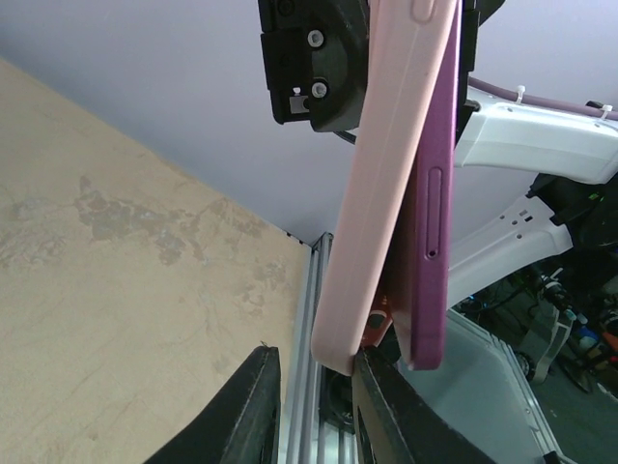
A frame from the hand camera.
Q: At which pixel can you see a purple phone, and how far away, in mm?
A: 432,194, 76 mm
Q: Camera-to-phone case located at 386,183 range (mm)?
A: 72 mm.
